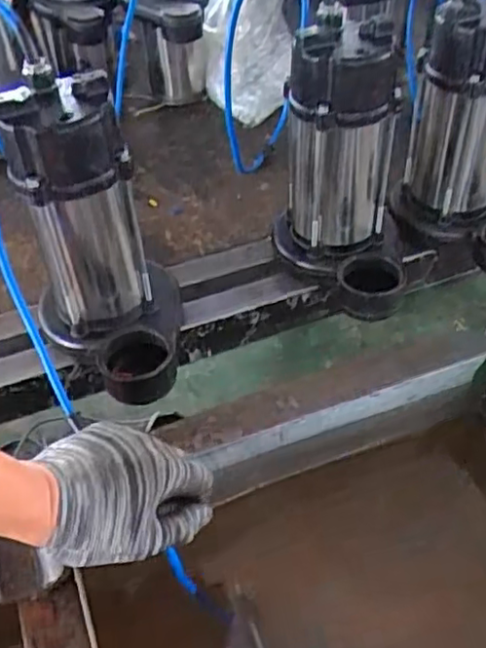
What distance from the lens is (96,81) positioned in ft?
1.73

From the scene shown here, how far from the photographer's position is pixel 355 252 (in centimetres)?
67.6

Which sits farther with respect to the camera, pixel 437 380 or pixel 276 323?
pixel 276 323

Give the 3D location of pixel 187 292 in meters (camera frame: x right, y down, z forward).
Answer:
(-0.060, -0.033, 0.703)

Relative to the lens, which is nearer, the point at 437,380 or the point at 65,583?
the point at 65,583

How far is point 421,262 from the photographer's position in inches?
29.29

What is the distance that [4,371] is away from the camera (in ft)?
2.08

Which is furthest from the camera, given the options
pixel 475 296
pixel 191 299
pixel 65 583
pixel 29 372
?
pixel 475 296

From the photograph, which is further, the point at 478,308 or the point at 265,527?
the point at 478,308

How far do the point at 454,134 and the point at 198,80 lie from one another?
0.48 meters

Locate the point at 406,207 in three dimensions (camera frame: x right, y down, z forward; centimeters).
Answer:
(18.9, -13.5, 75.1)

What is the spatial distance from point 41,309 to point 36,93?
223 mm

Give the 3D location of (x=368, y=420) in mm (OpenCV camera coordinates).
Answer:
(123, 94, 630)

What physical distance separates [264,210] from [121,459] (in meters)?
0.41

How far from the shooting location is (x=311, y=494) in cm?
68.9

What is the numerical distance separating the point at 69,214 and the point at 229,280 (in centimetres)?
18.0

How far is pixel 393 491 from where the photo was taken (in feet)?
2.20

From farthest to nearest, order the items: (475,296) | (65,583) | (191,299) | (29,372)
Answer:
(475,296)
(191,299)
(29,372)
(65,583)

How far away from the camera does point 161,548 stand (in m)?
0.45

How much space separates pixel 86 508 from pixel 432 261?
0.49 m

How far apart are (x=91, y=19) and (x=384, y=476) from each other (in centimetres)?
72.3

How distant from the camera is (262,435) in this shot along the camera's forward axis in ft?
1.90

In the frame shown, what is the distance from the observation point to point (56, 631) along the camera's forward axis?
1.472 feet
